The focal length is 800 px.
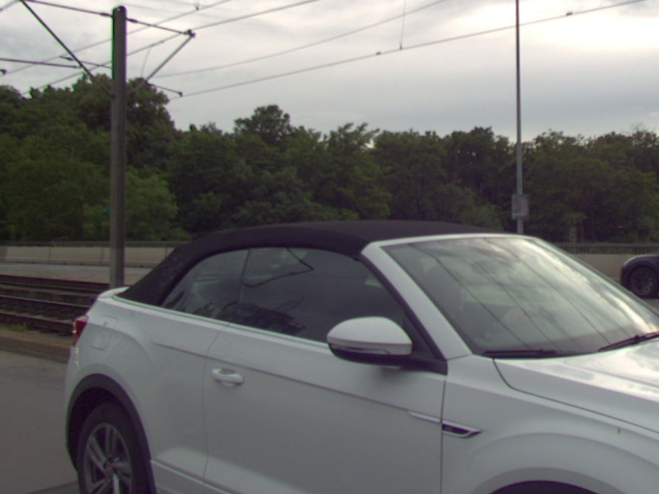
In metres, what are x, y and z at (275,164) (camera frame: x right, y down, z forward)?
(-3.90, -6.14, 62.04)

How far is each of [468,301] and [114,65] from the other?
49.8ft

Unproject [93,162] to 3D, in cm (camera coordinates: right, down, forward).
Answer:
(-1872, -668, 6712)

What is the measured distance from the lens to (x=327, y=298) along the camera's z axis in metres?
4.37

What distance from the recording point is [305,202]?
197 feet

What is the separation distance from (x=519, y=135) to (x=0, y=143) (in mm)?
54703

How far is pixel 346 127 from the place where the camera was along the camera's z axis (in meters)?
66.3

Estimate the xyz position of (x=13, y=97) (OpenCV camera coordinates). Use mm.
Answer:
(-28297, -13278, 76273)

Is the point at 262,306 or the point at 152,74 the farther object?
the point at 152,74

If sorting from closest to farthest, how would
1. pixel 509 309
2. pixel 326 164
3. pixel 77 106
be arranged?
pixel 509 309 < pixel 326 164 < pixel 77 106

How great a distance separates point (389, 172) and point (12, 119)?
3321cm

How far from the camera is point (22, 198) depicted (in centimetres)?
5732

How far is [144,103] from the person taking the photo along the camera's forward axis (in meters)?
80.1

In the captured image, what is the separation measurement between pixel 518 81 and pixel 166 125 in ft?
196

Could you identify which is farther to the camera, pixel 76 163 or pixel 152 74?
pixel 76 163

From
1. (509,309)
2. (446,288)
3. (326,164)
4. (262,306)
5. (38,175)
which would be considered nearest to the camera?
(509,309)

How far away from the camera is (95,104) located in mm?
77254

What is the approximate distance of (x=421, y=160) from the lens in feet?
233

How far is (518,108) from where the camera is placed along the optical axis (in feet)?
85.7

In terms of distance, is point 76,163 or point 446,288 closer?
point 446,288

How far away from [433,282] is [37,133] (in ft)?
242

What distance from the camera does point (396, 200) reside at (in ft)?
238

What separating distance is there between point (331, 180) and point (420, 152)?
10713mm
